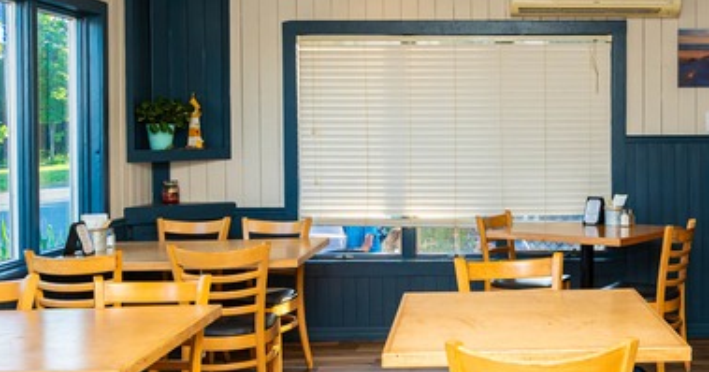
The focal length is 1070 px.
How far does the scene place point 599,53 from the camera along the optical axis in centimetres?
740

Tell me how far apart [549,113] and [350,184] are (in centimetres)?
148

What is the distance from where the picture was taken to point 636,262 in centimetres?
733

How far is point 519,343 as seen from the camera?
3.19 m

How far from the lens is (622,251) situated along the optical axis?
24.2 feet

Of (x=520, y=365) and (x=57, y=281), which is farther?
(x=57, y=281)

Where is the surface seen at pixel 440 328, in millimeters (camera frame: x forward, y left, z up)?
(3502, -283, -468)

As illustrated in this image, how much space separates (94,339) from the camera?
3.39m

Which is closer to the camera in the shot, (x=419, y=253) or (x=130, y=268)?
(x=130, y=268)

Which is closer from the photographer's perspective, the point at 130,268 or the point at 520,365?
the point at 520,365

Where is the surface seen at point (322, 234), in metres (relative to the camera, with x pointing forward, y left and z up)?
(7.66, 0.22, -0.35)

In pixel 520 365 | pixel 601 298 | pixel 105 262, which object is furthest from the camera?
pixel 105 262

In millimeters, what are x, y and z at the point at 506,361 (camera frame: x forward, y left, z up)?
(2613, -375, -436)

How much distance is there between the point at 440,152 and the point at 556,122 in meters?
0.84

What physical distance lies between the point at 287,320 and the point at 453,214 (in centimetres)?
163

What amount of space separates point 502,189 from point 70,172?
2.85 m

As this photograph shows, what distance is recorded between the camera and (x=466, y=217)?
7478 mm

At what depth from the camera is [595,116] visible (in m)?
7.40

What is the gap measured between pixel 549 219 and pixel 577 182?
0.33 metres

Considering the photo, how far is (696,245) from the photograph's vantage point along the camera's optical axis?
23.9ft

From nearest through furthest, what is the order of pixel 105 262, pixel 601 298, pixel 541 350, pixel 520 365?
pixel 520 365, pixel 541 350, pixel 601 298, pixel 105 262

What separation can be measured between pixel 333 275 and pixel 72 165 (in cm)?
190

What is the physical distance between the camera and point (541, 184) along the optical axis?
7455 mm
